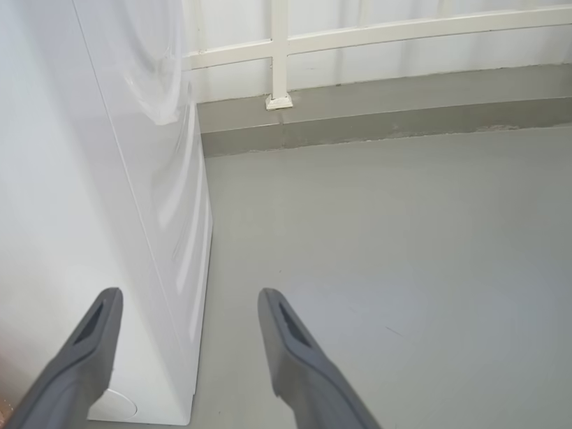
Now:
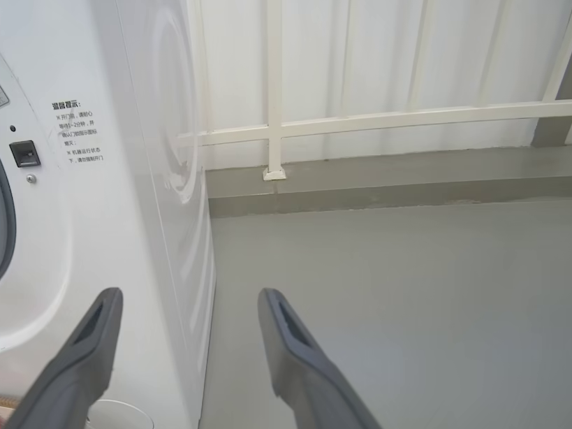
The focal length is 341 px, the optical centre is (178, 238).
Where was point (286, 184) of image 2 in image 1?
[293, 113]
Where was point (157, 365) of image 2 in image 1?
[129, 342]
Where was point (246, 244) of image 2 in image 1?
[247, 185]
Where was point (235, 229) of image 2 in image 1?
[234, 169]
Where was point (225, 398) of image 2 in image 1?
[224, 366]
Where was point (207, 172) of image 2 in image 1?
[200, 104]
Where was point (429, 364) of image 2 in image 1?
[469, 318]
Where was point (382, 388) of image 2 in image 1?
[414, 349]
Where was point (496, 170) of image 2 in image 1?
[537, 89]
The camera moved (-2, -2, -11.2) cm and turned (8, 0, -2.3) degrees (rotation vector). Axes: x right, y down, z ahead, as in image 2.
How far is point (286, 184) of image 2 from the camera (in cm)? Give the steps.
Match in image 1: (293, 113)
Lens distortion: small
With the camera's turn undone = (293, 113) rotated by (-8, 0, 2.3) degrees = (292, 169)
Parallax in y = 169 - 184 = -15 px
Pixels from centre = 169 - 238 = -69 px
Depth = (focal length · move down - pixels from centre · move ahead) / parallax = (341 · (-2) - (-69) · (-11.2)) / (-15) = (-682 - 772.8) / (-15) = -1454.8 / (-15) = 97.0 cm
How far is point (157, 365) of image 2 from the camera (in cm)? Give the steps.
Match in image 1: (129, 342)
Lens distortion: small
With the camera's turn undone = (129, 342) rotated by (-8, 0, 2.3) degrees = (121, 394)
Parallax in x = 121 - 157 = -36 px
Pixels from centre = 121 - 178 = -57 px
Depth = (focal length · move right - pixels from centre · move ahead) / parallax = (341 · (-2) - (-57) · (-11.2)) / (-36) = (-682 - 638.4) / (-36) = -1320.4 / (-36) = 36.7 cm
